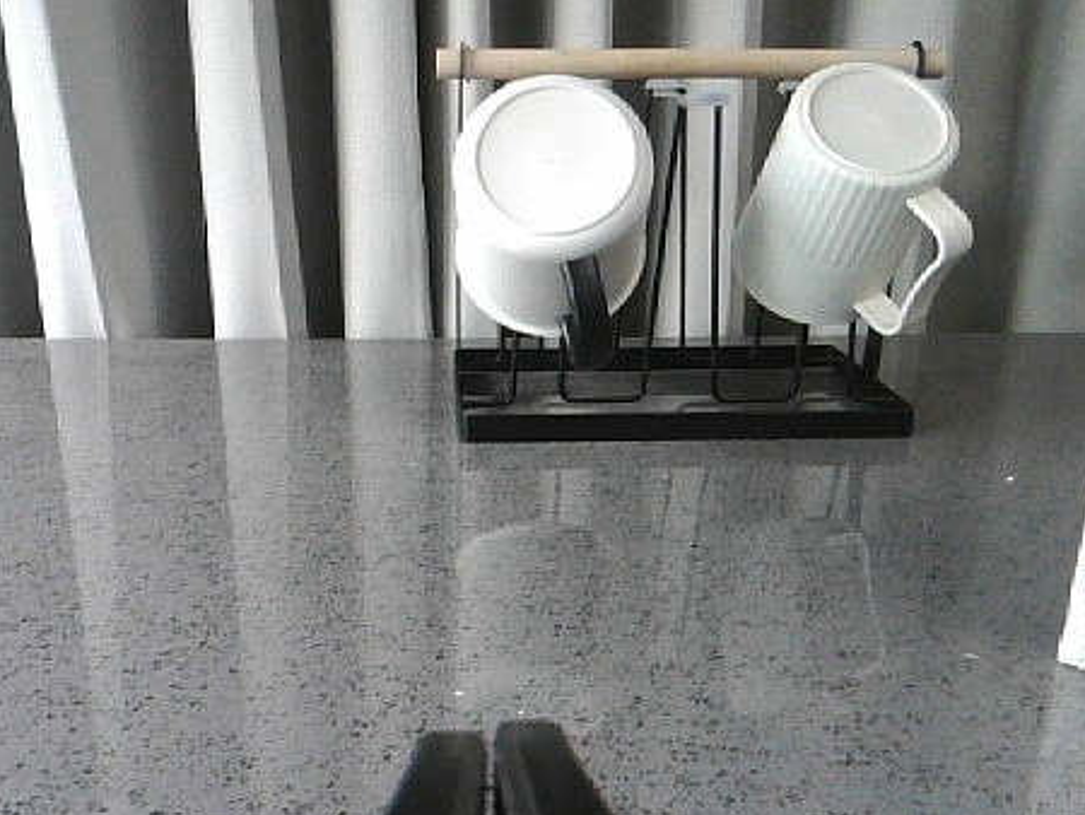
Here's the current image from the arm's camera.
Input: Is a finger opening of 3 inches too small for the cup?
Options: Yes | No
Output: Yes
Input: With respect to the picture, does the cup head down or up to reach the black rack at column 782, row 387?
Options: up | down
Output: down
